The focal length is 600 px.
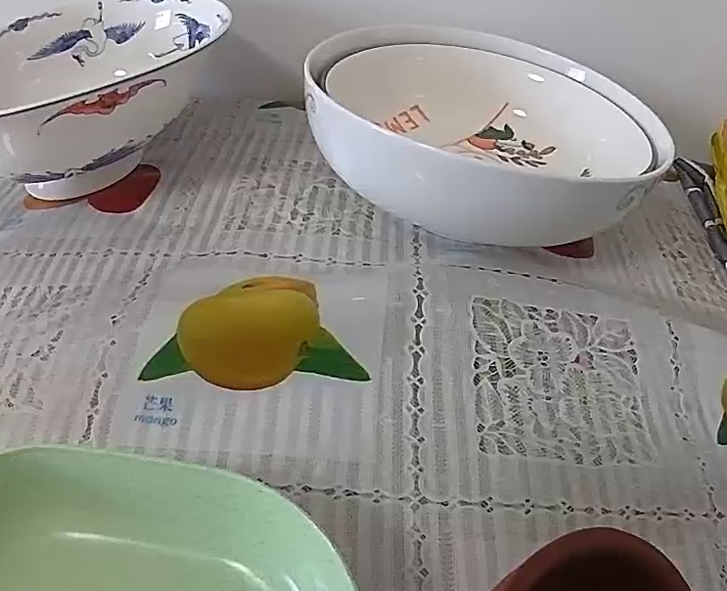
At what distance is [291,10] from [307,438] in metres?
0.31

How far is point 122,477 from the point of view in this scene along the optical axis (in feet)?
0.51

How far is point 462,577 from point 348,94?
0.26 m

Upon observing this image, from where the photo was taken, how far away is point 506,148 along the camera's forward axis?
362 mm

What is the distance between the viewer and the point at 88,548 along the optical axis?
15.8 centimetres

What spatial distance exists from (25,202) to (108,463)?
0.22 m

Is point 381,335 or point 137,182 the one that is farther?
point 137,182

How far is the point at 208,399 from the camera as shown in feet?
0.71

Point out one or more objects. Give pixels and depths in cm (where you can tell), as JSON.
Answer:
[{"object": "fruit-print tablecloth", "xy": [300, 419], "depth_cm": 21.6}, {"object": "large white bowl", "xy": [477, 184], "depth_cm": 24.1}, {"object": "blue-and-red patterned footed bowl", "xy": [75, 86]}]

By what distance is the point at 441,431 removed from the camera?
218 mm

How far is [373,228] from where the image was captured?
304 mm

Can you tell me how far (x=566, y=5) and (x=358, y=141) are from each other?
0.23 m

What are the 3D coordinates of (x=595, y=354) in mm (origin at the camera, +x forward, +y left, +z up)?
(250, -101, -23)

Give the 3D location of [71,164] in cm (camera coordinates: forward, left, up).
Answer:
(27.1, 14.4, 7.3)

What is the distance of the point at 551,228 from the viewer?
0.869 ft

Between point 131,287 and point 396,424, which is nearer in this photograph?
point 396,424

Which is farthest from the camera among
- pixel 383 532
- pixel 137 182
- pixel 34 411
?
pixel 137 182

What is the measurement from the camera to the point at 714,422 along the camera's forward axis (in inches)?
9.38
